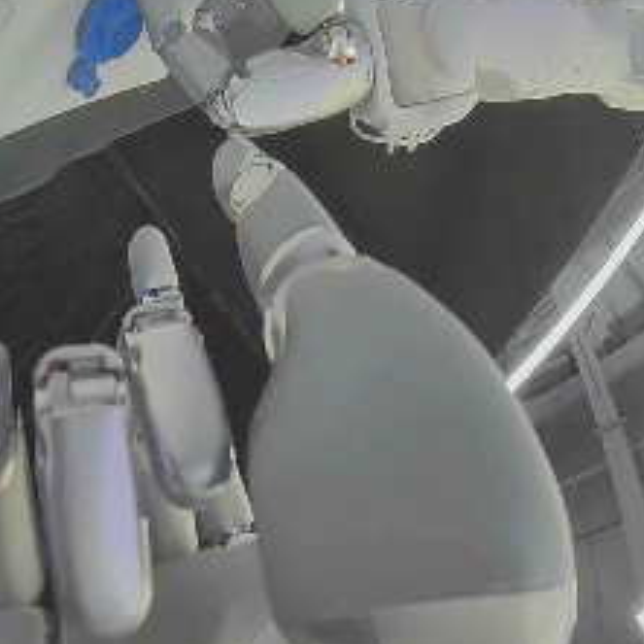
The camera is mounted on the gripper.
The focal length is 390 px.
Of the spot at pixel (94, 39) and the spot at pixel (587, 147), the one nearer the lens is the spot at pixel (94, 39).
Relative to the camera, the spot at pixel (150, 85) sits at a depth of 37.8 cm.
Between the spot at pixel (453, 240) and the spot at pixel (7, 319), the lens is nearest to the spot at pixel (7, 319).
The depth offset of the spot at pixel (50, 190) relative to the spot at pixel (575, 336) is -218.7 cm.
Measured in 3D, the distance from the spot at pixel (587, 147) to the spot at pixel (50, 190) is 121.6 cm.
